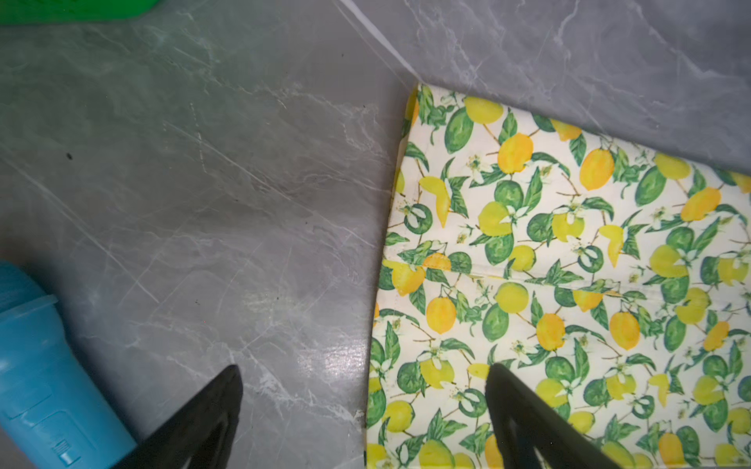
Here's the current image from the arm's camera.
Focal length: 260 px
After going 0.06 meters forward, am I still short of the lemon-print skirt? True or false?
True
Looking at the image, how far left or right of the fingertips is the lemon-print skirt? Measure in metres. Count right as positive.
0.144
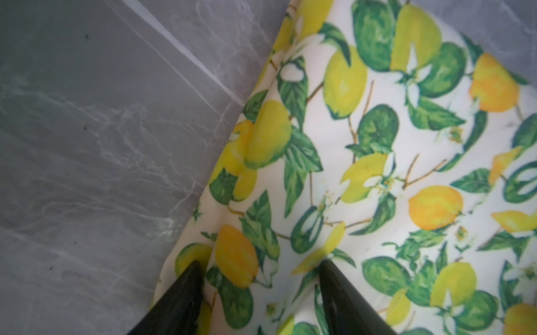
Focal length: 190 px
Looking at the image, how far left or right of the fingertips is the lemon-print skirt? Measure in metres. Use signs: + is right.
0.046
